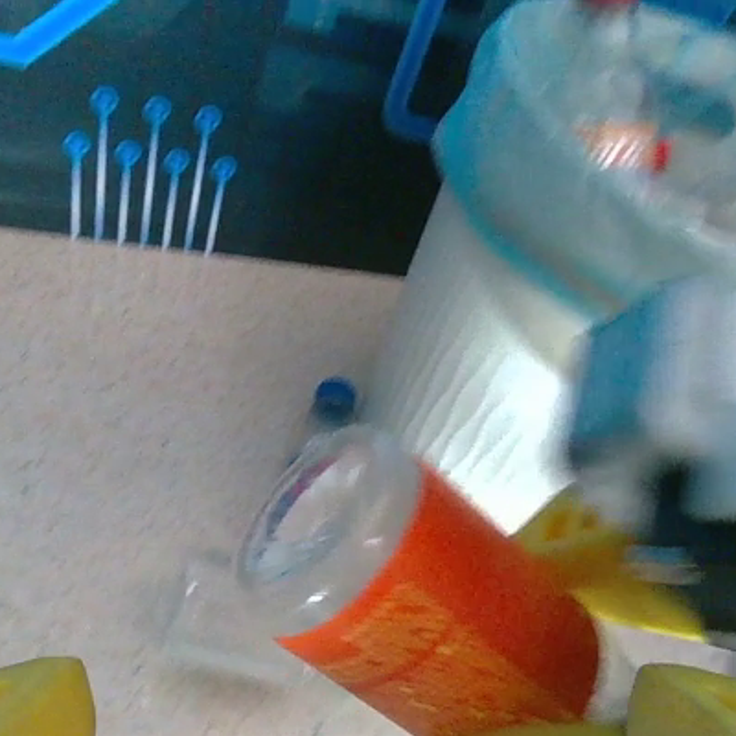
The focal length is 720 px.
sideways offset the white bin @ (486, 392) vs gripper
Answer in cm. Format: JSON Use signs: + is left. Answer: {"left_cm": -6.7}
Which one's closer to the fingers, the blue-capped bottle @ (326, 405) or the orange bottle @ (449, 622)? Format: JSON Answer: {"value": "orange bottle"}
